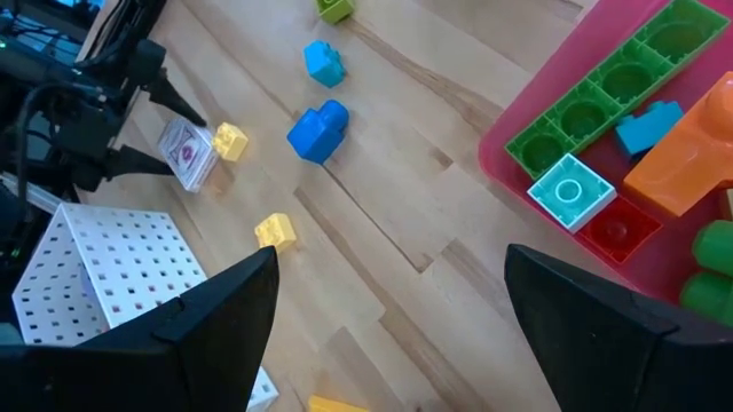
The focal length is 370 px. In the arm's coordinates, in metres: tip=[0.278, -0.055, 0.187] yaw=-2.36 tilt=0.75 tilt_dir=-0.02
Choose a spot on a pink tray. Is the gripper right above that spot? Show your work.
Pink tray: pixel (660, 267)
Where the gripper would land: (525, 264)
Offset right in the image ≈ 0.078 m
Offset up in the image ≈ -0.002 m
Image right, in the arm's axes = (cos(yaw), sin(yaw)) = (cos(-2.36), sin(-2.36)) = (-0.710, -0.704)
Image up, in the arm's axes = (-sin(yaw), cos(yaw)) = (0.704, -0.710)
Move = offset right × image right + offset up × image up = 0.078 × (-0.710, -0.704) + (-0.002) × (0.704, -0.710) = (-0.057, -0.053) m
Goal = tip + move = (0.278, -0.055) + (-0.057, -0.053) = (0.221, -0.108) m
Distance to move = √((-0.057)² + (-0.053)²) = 0.078 m
Lined up (within 0.02 m)? 0.078 ≥ 0.02, so no
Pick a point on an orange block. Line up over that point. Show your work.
Orange block: pixel (685, 166)
Where the gripper would land: (525, 264)
Offset right in the image ≈ 0.087 m
Offset up in the image ≈ 0.048 m
Image right, in the arm's axes = (cos(yaw), sin(yaw)) = (cos(-2.36), sin(-2.36)) = (-0.710, -0.704)
Image up, in the arm's axes = (-sin(yaw), cos(yaw)) = (0.704, -0.710)
Move = offset right × image right + offset up × image up = 0.087 × (-0.710, -0.704) + 0.048 × (0.704, -0.710) = (-0.028, -0.095) m
Goal = tip + move = (0.278, -0.055) + (-0.028, -0.095) = (0.250, -0.150) m
Distance to move = √((-0.028)² + (-0.095)²) = 0.099 m
Lined up before the move (within 0.02 m)? 0.099 ≥ 0.02, so no
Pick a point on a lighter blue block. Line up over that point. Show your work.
Lighter blue block: pixel (570, 192)
Where the gripper would land: (525, 264)
Offset right in the image ≈ 0.037 m
Offset up in the image ≈ 0.040 m
Image right, in the arm's axes = (cos(yaw), sin(yaw)) = (cos(-2.36), sin(-2.36)) = (-0.710, -0.704)
Image up, in the arm's axes = (-sin(yaw), cos(yaw)) = (0.704, -0.710)
Move = offset right × image right + offset up × image up = 0.037 × (-0.710, -0.704) + 0.040 × (0.704, -0.710) = (0.002, -0.054) m
Goal = tip + move = (0.278, -0.055) + (0.002, -0.054) = (0.280, -0.109) m
Distance to move = √(0.002² + (-0.054)²) = 0.054 m
Lined up before the move (within 0.02 m)? 0.054 ≥ 0.02, so no
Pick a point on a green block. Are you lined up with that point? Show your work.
Green block: pixel (665, 45)
Where the gripper would land: (525, 264)
Offset right in the image ≈ 0.091 m
Offset up in the image ≈ 0.129 m
Image right, in the arm's axes = (cos(yaw), sin(yaw)) = (cos(-2.36), sin(-2.36)) = (-0.710, -0.704)
Image up, in the arm's axes = (-sin(yaw), cos(yaw)) = (0.704, -0.710)
Move = offset right × image right + offset up × image up = 0.091 × (-0.710, -0.704) + 0.129 × (0.704, -0.710) = (0.026, -0.156) m
Goal = tip + move = (0.278, -0.055) + (0.026, -0.156) = (0.304, -0.211) m
Distance to move = √(0.026² + (-0.156)²) = 0.158 m
Lined up (within 0.02 m)? 0.158 ≥ 0.02, so no
